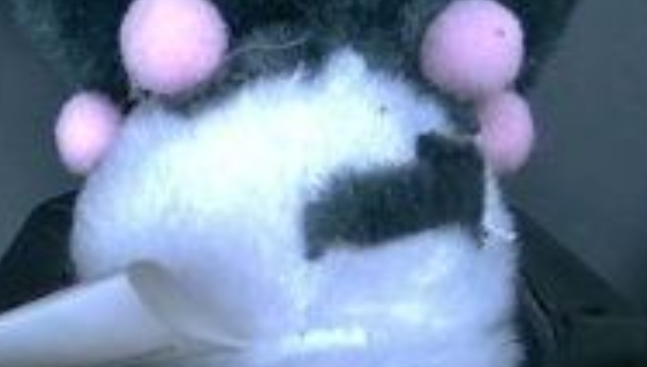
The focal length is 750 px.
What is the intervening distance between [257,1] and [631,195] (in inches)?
4.09

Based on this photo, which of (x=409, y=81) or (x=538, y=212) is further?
(x=538, y=212)

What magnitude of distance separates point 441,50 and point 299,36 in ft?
0.038

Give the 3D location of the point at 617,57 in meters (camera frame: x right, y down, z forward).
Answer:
(0.051, -0.022, 0.144)

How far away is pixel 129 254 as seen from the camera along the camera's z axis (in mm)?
60

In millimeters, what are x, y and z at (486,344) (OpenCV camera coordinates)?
(13, 13, 64)

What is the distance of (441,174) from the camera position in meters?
0.060

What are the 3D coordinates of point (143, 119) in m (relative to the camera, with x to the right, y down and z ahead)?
(-0.015, -0.005, 0.062)

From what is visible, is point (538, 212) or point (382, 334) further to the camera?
point (538, 212)

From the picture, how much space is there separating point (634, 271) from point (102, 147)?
0.108 meters

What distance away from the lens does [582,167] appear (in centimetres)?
14.3

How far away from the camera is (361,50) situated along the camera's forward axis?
6.2 cm

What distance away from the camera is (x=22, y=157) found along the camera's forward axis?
0.426 feet

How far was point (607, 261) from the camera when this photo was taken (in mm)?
144

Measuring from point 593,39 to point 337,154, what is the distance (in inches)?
3.94

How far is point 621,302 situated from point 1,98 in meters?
0.104

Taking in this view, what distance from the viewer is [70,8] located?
0.066 metres

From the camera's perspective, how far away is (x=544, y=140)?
0.142 m

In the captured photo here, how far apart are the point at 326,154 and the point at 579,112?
97mm

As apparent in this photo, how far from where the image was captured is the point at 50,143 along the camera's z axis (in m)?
0.130

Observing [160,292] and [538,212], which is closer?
[160,292]
